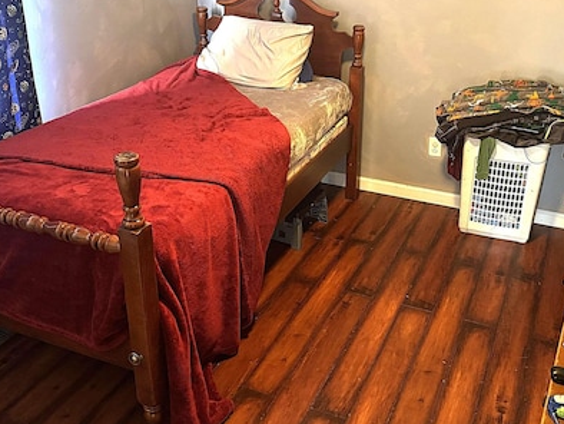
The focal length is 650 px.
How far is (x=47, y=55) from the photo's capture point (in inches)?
110

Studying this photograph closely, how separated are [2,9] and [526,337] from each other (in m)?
2.31

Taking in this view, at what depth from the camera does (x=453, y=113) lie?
111 inches

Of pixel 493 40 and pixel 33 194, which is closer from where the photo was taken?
pixel 33 194

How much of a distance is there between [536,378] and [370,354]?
22.9 inches

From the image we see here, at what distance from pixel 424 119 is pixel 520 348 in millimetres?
1363

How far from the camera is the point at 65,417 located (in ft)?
7.02

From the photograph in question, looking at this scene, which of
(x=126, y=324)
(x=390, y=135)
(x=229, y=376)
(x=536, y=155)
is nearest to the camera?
(x=126, y=324)

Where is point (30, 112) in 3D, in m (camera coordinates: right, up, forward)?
(-1.01, 0.41, 2.71)

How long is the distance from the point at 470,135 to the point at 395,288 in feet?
2.49

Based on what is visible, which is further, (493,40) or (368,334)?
(493,40)

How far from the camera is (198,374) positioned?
2.00 m

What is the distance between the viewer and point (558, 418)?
133cm

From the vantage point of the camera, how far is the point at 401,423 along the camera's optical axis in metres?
2.07

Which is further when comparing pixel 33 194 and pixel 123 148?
pixel 123 148

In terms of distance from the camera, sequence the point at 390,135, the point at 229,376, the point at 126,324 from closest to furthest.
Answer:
the point at 126,324 < the point at 229,376 < the point at 390,135

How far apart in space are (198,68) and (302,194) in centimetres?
92

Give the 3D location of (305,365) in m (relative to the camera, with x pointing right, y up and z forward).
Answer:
(0.09, -0.54, 2.32)

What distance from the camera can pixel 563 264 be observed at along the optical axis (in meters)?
2.86

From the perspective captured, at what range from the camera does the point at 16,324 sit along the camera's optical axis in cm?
213

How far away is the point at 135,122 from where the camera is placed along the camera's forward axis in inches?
105

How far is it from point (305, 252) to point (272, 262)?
0.58ft

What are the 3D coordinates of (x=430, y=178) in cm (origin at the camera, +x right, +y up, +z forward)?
(79, 18, 341)
